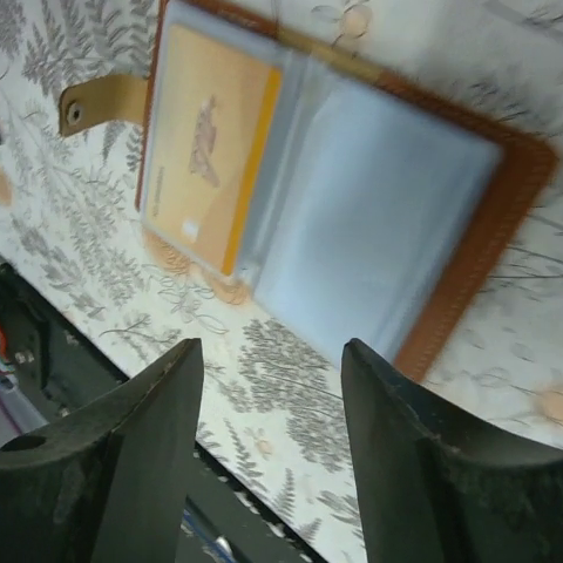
**Relative to the point where the closed fingertips meet, find the position of the tan credit card along the camera axes x forward, y left, z up. Give the answer in cm.**
(3.5, 1.9, 8.8)

